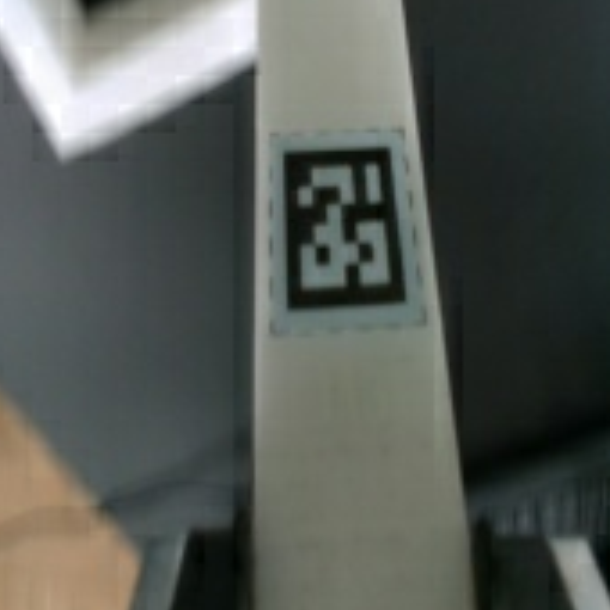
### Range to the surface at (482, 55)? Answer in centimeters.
30.5 cm

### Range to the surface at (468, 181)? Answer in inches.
13.7 in

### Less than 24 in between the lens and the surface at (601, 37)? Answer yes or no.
Yes

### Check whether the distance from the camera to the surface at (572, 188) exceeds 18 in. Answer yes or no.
No

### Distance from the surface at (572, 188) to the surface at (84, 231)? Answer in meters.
0.305 m

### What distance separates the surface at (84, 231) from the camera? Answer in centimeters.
34.9 cm

